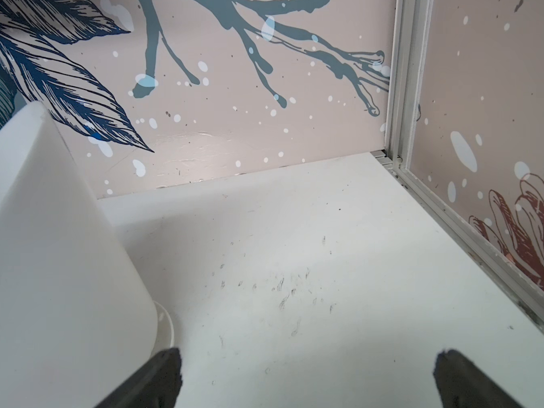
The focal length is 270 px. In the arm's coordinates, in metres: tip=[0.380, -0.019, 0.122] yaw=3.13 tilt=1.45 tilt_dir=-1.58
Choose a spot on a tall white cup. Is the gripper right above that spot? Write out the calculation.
Tall white cup: pixel (22, 261)
Where the gripper would land: below the image
Offset right in the image ~ -0.130 m
Offset up in the image ~ 0.040 m
Image right, in the arm's axes = (cos(yaw), sin(yaw)) = (cos(3.13), sin(3.13)) = (-1.000, 0.012)
Image up, in the arm's axes = (-sin(yaw), cos(yaw)) = (-0.012, -1.000)
Move = offset right * image right + offset up * image up = -0.130 * (-1.000, 0.012) + 0.040 * (-0.012, -1.000) = (0.130, -0.042) m
Target = tip + move = (0.380, -0.019) + (0.130, -0.042) = (0.510, -0.061) m
Distance to move = sqrt(0.130**2 + (-0.042)**2) = 0.137 m
Lined up (within 0.02 m)? 0.137 >= 0.02, so no
